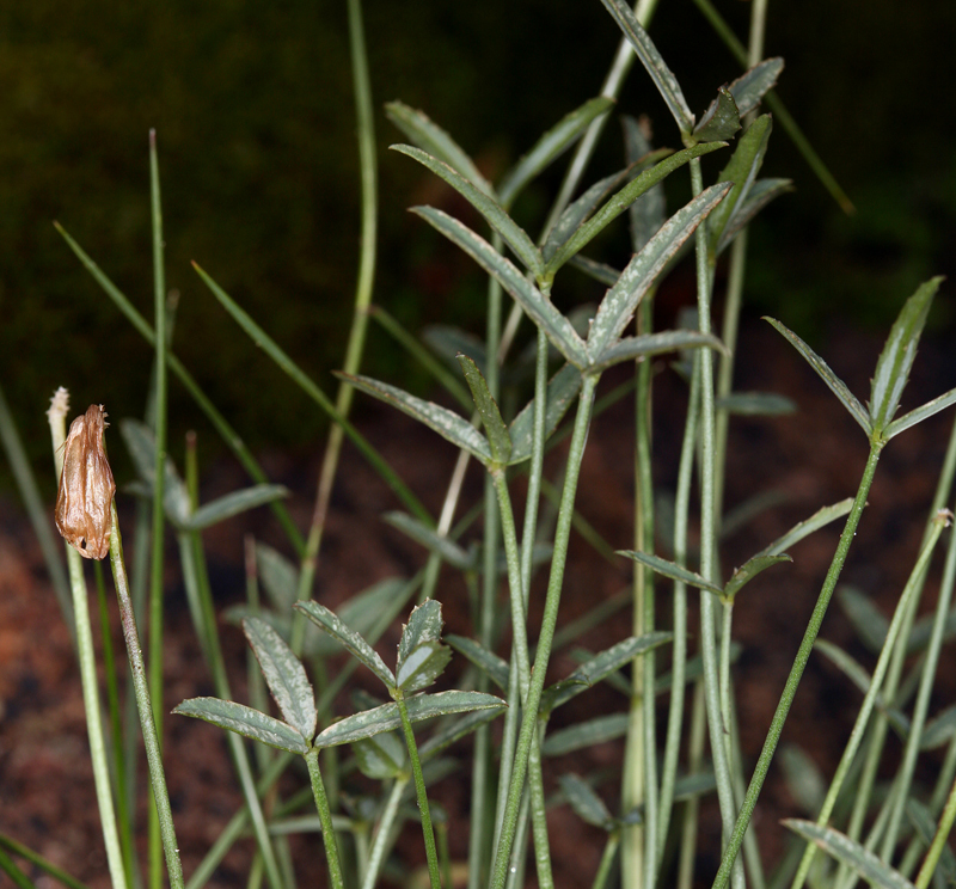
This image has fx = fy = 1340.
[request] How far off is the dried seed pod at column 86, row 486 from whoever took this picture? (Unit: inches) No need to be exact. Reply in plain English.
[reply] Roughly 3 in from the viewpoint.
